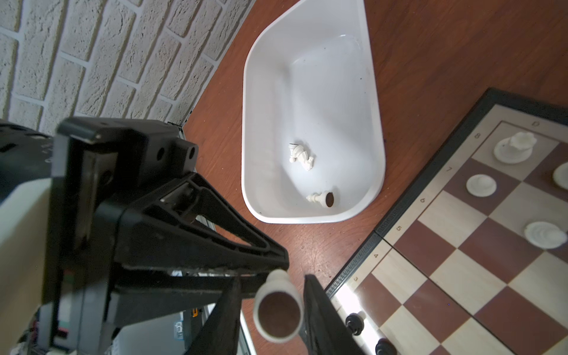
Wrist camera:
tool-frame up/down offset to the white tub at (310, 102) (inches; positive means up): 1.7
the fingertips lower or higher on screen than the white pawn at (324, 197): lower
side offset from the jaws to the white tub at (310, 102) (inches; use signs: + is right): 2.3
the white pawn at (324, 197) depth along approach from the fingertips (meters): 0.141
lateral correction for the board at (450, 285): right
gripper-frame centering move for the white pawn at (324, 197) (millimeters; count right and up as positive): (66, -46)
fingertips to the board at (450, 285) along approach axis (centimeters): 4.1
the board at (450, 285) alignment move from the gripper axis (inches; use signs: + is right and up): (5.6, -2.3)
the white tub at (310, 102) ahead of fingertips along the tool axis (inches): 9.4
